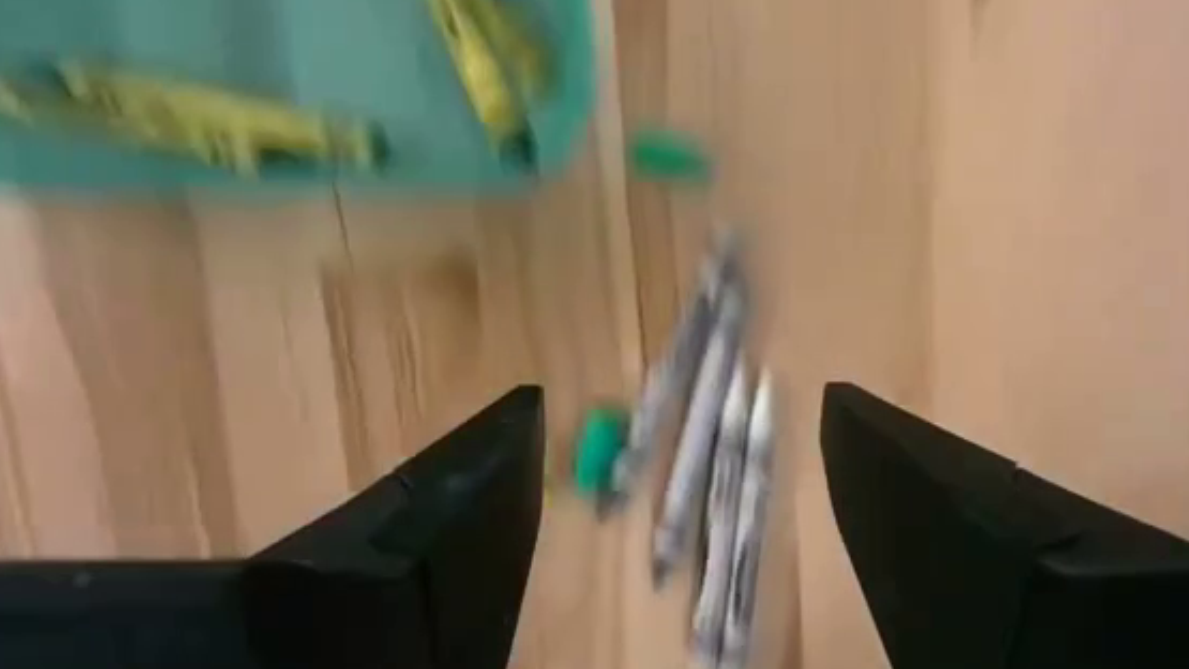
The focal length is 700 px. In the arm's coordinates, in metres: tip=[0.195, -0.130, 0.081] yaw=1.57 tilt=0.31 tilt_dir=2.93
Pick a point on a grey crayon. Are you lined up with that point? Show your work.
Grey crayon: at (729, 457)
Going straight down, the gripper lands at: (640, 350)
Offset right in the image ≈ 0.026 m
Offset up in the image ≈ -0.033 m
Image right, in the arm's axes = (cos(yaw), sin(yaw)) = (cos(1.57), sin(1.57)) = (0.001, 1.000)
Image up, in the arm's axes = (-sin(yaw), cos(yaw)) = (-1.000, 0.001)
Move = offset right * image right + offset up * image up = 0.026 * (0.001, 1.000) + (-0.033) * (-1.000, 0.001) = (0.033, 0.026) m
Target = tip + move = (0.195, -0.130) + (0.033, 0.026) = (0.228, -0.104) m
Length of the move = sqrt(0.033^2 + 0.026^2) = 0.042 m
Lined up (within 0.02 m)? 0.042 >= 0.02, so no
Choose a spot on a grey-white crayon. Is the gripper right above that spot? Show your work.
Grey-white crayon: at (686, 489)
Going straight down, the gripper lands at: (640, 350)
Offset right in the image ≈ 0.014 m
Offset up in the image ≈ -0.042 m
Image right, in the arm's axes = (cos(yaw), sin(yaw)) = (cos(1.57), sin(1.57)) = (0.001, 1.000)
Image up, in the arm's axes = (-sin(yaw), cos(yaw)) = (-1.000, 0.001)
Move = offset right * image right + offset up * image up = 0.014 * (0.001, 1.000) + (-0.042) * (-1.000, 0.001) = (0.042, 0.014) m
Target = tip + move = (0.195, -0.130) + (0.042, 0.014) = (0.237, -0.116) m
Length of the move = sqrt(0.042^2 + 0.014^2) = 0.044 m
Lined up (within 0.02 m)? 0.044 >= 0.02, so no
